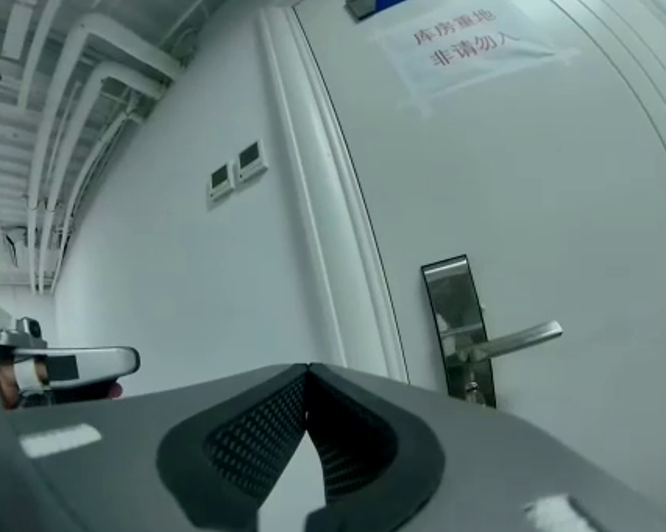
<question>Camera-to-lock plate at (453, 322) range?
a. 0.33 m b. 0.59 m c. 0.18 m d. 1.07 m</question>
<answer>a</answer>
<question>Work out which of the spot at (457, 187) and the spot at (353, 97) is closer to the camera.
a. the spot at (353, 97) b. the spot at (457, 187)</question>
<answer>b</answer>
<question>From where this photo was taken, how far away is the spot at (283, 350)?
a. 0.45 m b. 0.65 m c. 0.32 m d. 0.92 m</question>
<answer>a</answer>
<question>I'd like to know which is nearer the camera: the spot at (395, 351) or the spot at (517, 216).
a. the spot at (395, 351) b. the spot at (517, 216)</question>
<answer>b</answer>
<question>At what distance from the camera does the spot at (265, 212) appear?
a. 0.25 m b. 0.48 m</question>
<answer>b</answer>
<question>Could you estimate how far the spot at (245, 177) is from the camera?
a. 1.02 m b. 0.50 m</question>
<answer>b</answer>
<question>Give the 3D distance separating the lock plate at (453, 322) and the spot at (265, 212).
a. 0.40 m b. 1.14 m c. 0.68 m d. 0.24 m</question>
<answer>a</answer>
